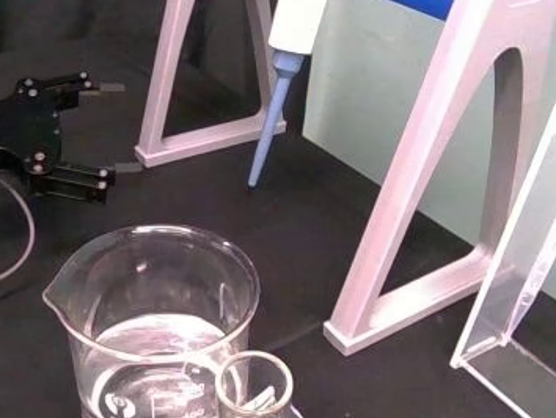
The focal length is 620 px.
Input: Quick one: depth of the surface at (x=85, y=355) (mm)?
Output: 252 mm.
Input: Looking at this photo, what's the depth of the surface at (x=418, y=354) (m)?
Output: 0.425 m.
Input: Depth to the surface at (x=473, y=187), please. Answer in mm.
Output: 883 mm.
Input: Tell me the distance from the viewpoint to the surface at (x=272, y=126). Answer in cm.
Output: 43.4 cm.
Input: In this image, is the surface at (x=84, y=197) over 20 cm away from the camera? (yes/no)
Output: Yes.
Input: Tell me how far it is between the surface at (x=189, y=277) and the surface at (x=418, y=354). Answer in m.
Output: 0.183 m.
